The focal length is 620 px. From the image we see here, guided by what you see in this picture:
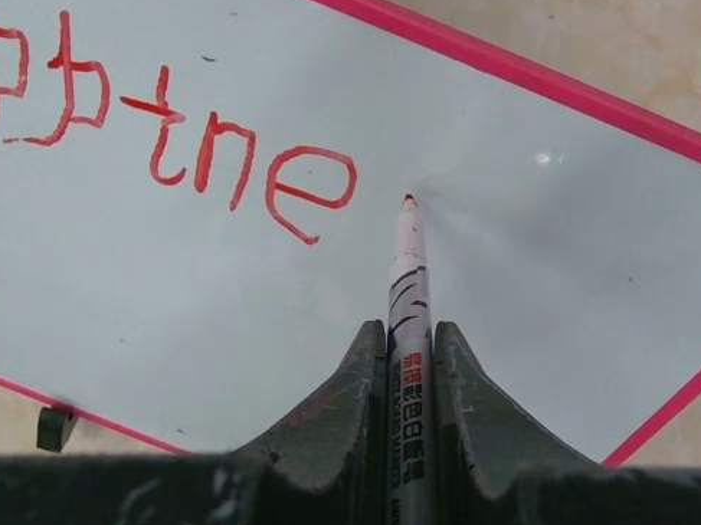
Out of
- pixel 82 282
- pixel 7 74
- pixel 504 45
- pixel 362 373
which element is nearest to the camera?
pixel 362 373

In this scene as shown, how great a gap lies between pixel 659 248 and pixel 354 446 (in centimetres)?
13.9

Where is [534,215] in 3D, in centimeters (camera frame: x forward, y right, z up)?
(18.4, 5.6, 1.4)

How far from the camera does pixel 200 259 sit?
0.810 ft

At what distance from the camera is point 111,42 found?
193 mm

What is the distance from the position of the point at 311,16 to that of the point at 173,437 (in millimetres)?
258

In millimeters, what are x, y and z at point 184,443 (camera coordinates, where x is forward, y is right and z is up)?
(351, -87, -97)

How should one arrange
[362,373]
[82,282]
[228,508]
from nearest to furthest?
[228,508]
[362,373]
[82,282]

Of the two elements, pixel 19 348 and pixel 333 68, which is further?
pixel 19 348

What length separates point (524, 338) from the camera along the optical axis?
0.219 m

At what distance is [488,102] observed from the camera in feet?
0.542

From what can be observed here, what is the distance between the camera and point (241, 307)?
0.848 feet

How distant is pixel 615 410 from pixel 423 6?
0.268 m

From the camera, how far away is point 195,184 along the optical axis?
0.726ft

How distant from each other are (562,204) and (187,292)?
15.6cm

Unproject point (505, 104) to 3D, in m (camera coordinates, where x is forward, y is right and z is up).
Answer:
(0.164, 0.042, 0.043)

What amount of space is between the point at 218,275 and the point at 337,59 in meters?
0.110

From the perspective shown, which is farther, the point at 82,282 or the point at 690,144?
the point at 82,282

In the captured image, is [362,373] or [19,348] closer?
[362,373]

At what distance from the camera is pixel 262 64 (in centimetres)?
18.1

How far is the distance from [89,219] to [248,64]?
107mm

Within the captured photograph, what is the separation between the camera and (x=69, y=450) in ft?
1.297

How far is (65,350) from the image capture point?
324 mm
